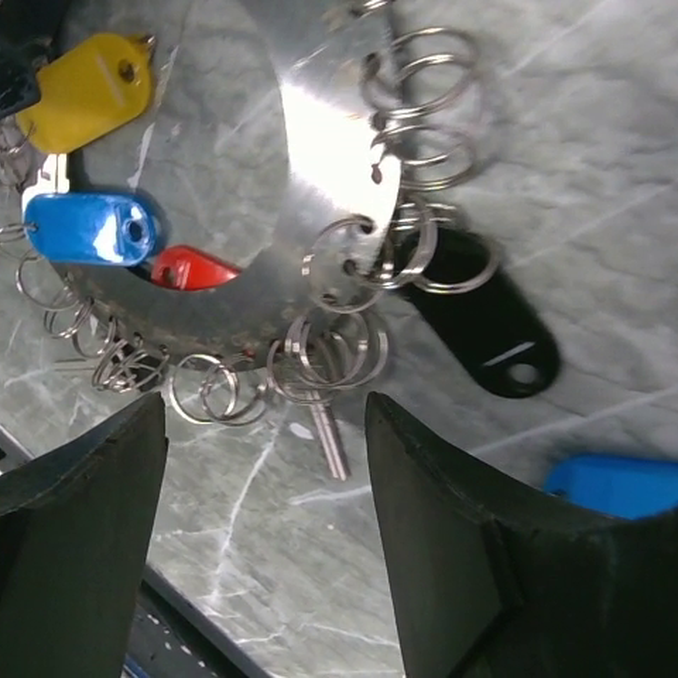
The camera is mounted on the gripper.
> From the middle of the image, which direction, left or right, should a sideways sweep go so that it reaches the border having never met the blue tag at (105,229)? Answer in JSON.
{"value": "right"}
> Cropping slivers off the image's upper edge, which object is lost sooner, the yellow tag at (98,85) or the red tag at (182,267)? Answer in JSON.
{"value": "the yellow tag"}
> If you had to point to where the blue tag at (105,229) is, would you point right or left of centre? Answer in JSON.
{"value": "left"}
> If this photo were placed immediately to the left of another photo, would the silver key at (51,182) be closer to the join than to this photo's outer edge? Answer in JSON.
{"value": "no"}
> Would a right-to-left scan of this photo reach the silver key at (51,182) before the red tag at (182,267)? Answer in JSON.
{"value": "no"}
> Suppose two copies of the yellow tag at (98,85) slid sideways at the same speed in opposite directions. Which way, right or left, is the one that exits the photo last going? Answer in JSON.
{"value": "right"}
